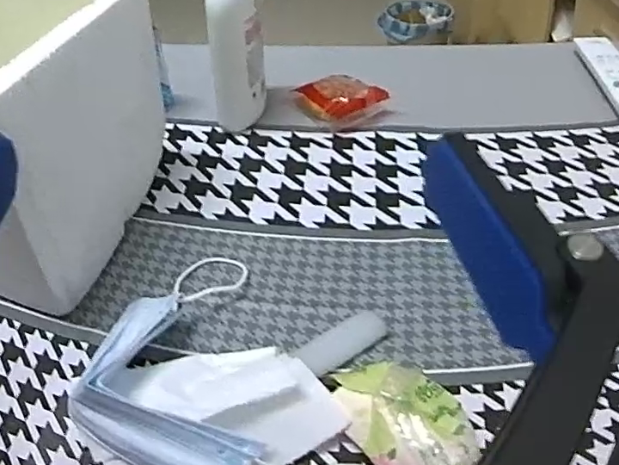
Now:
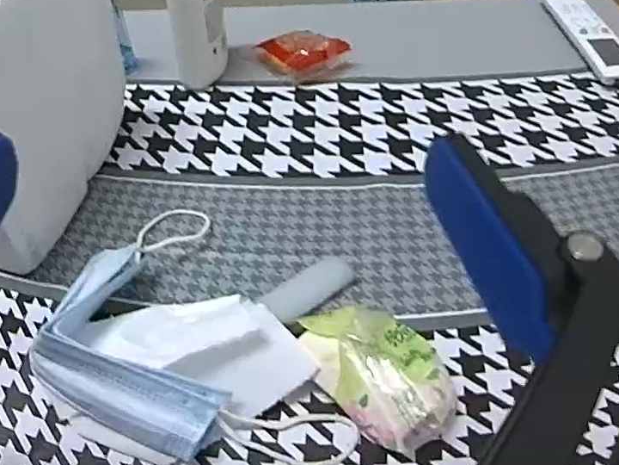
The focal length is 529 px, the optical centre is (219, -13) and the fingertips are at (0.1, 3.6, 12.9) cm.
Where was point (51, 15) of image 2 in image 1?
[97, 66]
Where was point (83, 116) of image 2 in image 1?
[122, 159]
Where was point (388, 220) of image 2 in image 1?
[421, 275]
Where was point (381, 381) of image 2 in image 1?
[409, 436]
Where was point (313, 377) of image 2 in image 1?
[344, 430]
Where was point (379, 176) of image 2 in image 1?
[414, 229]
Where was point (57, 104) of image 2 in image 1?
[98, 150]
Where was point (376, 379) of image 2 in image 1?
[405, 434]
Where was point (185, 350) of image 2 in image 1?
[224, 404]
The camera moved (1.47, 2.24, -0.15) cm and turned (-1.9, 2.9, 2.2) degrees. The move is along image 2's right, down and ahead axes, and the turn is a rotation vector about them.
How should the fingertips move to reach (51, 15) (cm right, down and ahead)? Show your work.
Same point in image 1: (97, 66)
Lens distortion: small
Without the rotation = (97, 66) rotated by (1.9, -2.9, -2.2) degrees = (72, 54)
Disparity in y = 54 - 15 = 39 px
Pixels from centre = 54 - (-13) = 67 px
Depth = (focal length * move down - pixels from centre * move ahead) / disparity = (529 * 2.24 - 67 * (-0.15)) / 39 = (1184.96 - (-10.05)) / 39 = 1195.01 / 39 = 30.6 cm
Right of the camera ~ -10.1 cm
Down from the camera ~ 1.7 cm
From the fingertips = (right, down, depth) - fingertips = (-10.1, 1.7, 30.6) - (0.1, 3.6, 12.9) = (-10.2, -1.9, 17.7) cm
Between the fingers? no
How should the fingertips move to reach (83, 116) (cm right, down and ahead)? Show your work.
Same point in image 1: (122, 159)
Lens distortion: too large to triangulate
Depth by eye ~ 33.8 cm
Right of the camera ~ -9.1 cm
Down from the camera ~ 8.6 cm
From the fingertips = (right, down, depth) - fingertips = (-9.1, 8.6, 33.8) - (0.1, 3.6, 12.9) = (-9.2, 5.0, 20.9) cm
Between the fingers? no
